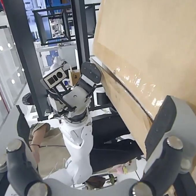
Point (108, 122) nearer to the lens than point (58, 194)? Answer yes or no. no
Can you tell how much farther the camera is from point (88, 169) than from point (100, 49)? By about 307 mm.
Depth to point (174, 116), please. 80 mm.
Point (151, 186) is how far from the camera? I'd estimate 63 mm.
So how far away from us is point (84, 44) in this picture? Approximately 718 mm.
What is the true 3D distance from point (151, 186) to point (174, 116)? Straight line: 38 mm.
